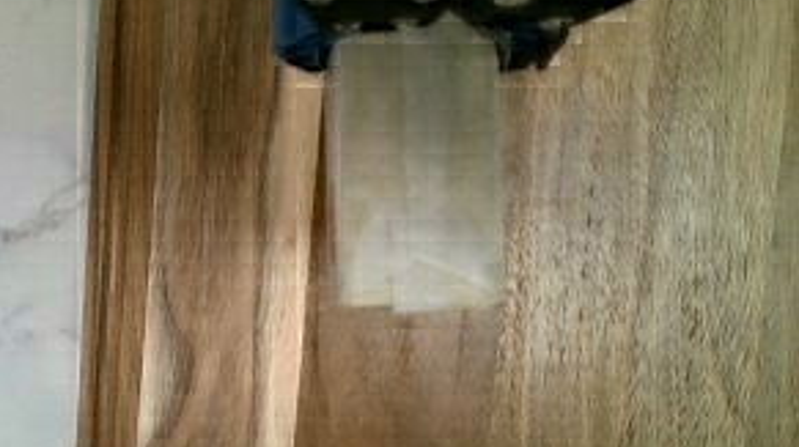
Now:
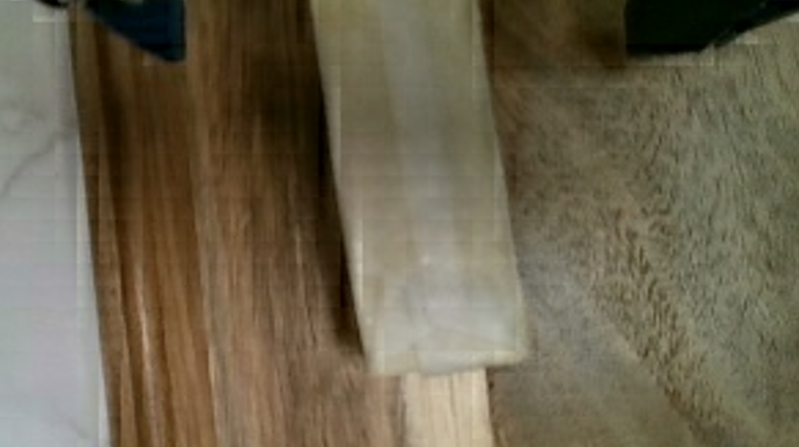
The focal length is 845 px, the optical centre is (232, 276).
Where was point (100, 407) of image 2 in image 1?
[88, 148]
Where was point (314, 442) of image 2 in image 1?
[214, 177]
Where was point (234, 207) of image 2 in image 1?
[191, 25]
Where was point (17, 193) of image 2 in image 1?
[58, 2]
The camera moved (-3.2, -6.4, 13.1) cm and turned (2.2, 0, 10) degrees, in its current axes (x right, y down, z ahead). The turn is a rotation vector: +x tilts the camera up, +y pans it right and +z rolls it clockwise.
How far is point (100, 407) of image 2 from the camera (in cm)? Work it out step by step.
Same point in image 1: (88, 148)
Lens distortion: small
Without the rotation = (88, 148) rotated by (-2.2, 0, -10) degrees = (72, 208)
Shift in y = 208 - 407 = -199 px
Pixels from centre = 208 - 276 = -68 px
Depth = (focal length * move down - pixels from centre * move ahead) / shift = (845 * (-6.4) - (-68) * 13.1) / (-199) = (-5408 - (-890.8)) / (-199) = -4517.2 / (-199) = 22.7 cm
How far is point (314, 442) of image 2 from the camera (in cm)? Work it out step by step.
Same point in image 1: (214, 177)
Lens distortion: small
Without the rotation = (214, 177) rotated by (-2.2, 0, -10) degrees = (200, 214)
Shift in y = 214 - 442 = -228 px
Pixels from centre = 214 - 276 = -62 px
Depth = (focal length * move down - pixels from centre * move ahead) / shift = (845 * (-6.4) - (-62) * 13.1) / (-228) = (-5408 - (-812.2)) / (-228) = -4595.8 / (-228) = 20.2 cm
